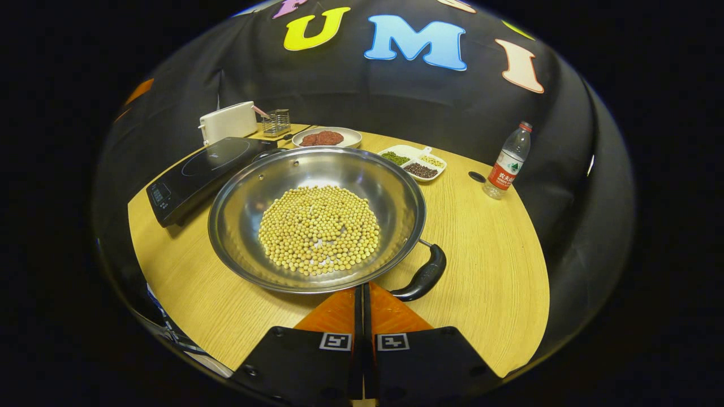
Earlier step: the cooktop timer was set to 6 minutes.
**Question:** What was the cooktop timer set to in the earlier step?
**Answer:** 6 minutes

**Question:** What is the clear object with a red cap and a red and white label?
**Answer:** a plastic bottle

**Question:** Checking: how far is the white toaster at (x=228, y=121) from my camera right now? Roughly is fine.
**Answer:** The image puts the white toaster at (x=228, y=121) at a depth of 42 centimeters.

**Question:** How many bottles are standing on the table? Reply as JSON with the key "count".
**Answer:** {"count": 1}

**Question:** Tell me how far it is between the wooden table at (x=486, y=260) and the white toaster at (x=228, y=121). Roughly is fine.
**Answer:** As the crow flies, the wooden table at (x=486, y=260) to the white toaster at (x=228, y=121) is 82 centimeters.

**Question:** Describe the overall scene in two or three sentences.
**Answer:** A light wooden table holds a wide metal pan with many round, pale yellow bean-like pieces in it, in front of a dark backdrop with colorful letters. Behind the pan are a flat black appliance, a white appliance, a plate of reddish-brown food and a white dish with small portions of food, and a clear bottle stands to the right. The gripper's dark and orange fingers are visible at the bottom.

